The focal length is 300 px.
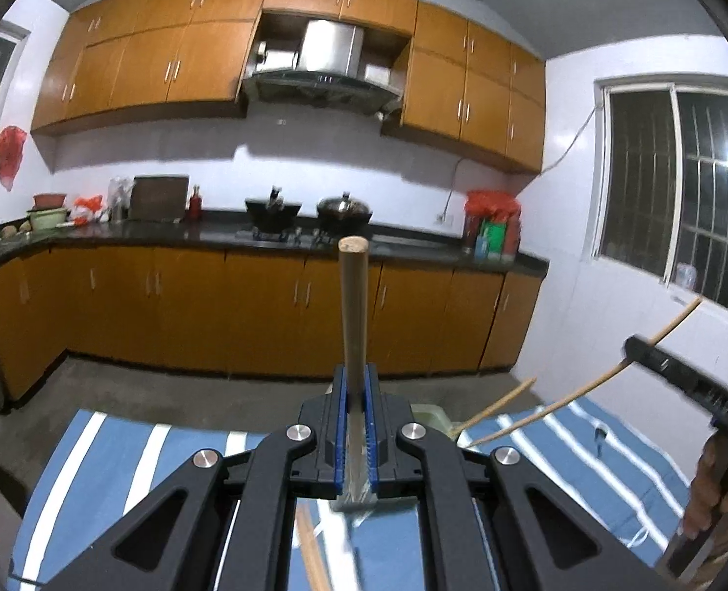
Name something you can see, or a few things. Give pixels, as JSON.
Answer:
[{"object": "wooden-handled utensil", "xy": [352, 311]}, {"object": "blue-and-white striped cloth", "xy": [111, 468]}]

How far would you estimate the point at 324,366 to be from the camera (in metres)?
1.60

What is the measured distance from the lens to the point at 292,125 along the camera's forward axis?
164.8 centimetres

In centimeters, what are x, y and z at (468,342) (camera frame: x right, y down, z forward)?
(65.0, 29.2, 179.4)

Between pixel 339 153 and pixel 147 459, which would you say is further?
pixel 339 153

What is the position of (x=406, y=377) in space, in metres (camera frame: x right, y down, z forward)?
(0.266, 0.512, 1.827)

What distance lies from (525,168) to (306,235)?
1.60 m

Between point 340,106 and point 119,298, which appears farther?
point 340,106

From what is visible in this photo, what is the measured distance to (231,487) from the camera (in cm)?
6.1

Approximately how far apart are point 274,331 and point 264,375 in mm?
282

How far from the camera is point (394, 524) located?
31.2cm

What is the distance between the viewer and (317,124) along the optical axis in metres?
1.69

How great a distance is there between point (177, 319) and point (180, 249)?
1.166ft

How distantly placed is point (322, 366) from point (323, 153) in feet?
4.23

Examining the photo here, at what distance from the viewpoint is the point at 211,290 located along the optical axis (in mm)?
1305

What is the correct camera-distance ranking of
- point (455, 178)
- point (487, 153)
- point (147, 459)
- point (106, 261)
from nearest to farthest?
point (147, 459) → point (106, 261) → point (487, 153) → point (455, 178)

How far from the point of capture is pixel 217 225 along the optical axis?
5.100ft

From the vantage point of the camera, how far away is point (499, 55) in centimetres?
141.9
